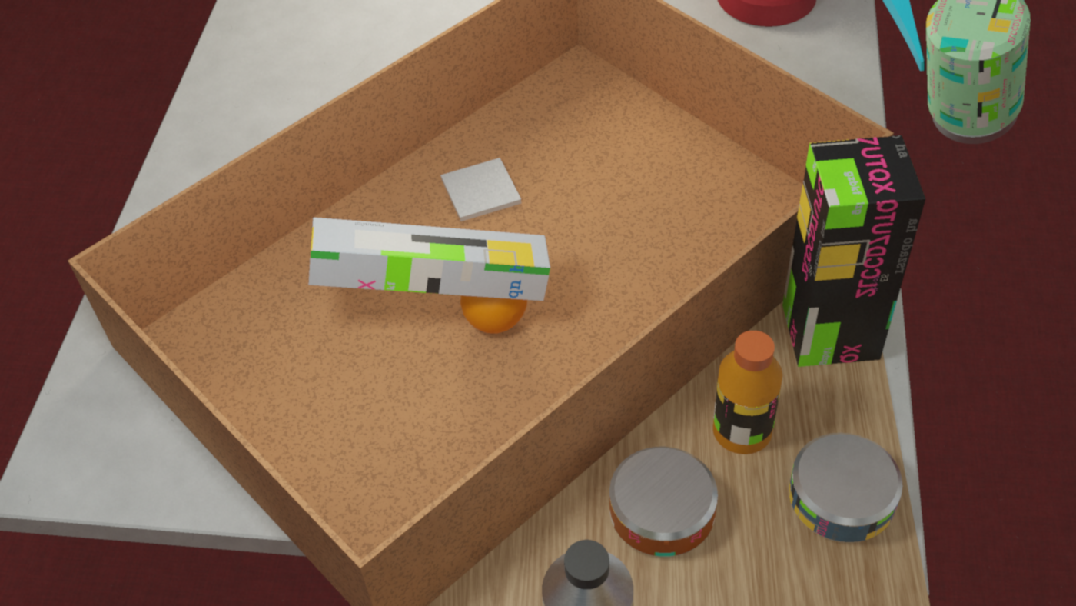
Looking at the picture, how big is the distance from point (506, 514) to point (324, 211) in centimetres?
41.1

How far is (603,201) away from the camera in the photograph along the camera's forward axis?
3.969 ft

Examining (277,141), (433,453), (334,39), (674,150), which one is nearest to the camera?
(433,453)

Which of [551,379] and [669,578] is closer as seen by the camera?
[669,578]

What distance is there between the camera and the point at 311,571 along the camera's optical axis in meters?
1.662

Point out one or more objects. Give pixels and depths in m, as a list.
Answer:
- box (850, 248): 0.958 m

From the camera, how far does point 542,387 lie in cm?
107.1

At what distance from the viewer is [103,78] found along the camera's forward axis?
92.24 inches

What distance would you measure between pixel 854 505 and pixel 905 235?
0.212m

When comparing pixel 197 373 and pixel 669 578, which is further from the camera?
pixel 197 373

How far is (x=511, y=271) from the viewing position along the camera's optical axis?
1.034m

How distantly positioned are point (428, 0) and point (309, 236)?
1.264ft

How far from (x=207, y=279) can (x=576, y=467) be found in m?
0.408

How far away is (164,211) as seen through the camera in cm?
107.3

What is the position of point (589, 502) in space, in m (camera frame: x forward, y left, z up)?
(1.000, -0.042, -0.162)

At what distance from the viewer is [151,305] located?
112.6cm

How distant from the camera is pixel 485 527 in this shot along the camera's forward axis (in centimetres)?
94.4

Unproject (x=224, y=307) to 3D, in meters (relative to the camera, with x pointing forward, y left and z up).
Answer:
(1.146, 0.292, -0.004)
